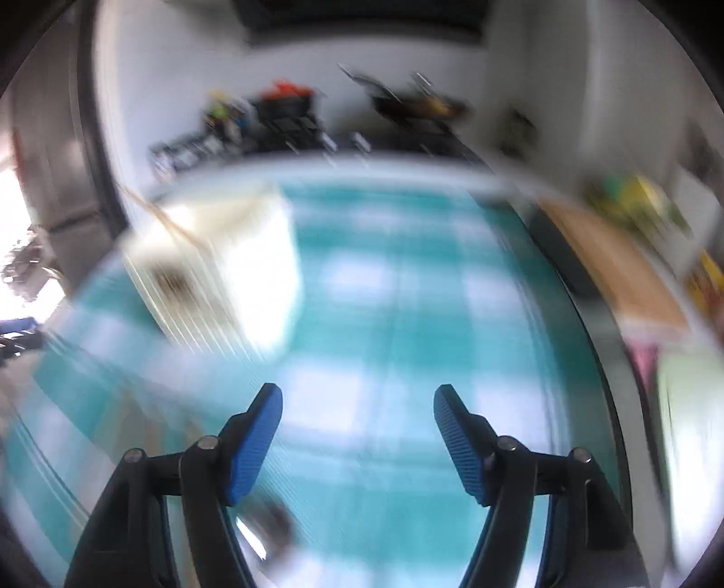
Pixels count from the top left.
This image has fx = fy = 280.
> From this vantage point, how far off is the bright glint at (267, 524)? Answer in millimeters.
Looks like 160mm.
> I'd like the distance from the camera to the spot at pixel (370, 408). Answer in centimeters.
Close to 23.6cm.
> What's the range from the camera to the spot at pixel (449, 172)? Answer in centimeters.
The depth is 53.2cm.
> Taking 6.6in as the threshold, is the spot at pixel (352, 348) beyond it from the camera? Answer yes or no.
yes
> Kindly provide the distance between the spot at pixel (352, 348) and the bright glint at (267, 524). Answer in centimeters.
Somewhere around 18.8cm.
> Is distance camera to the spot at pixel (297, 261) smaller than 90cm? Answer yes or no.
yes
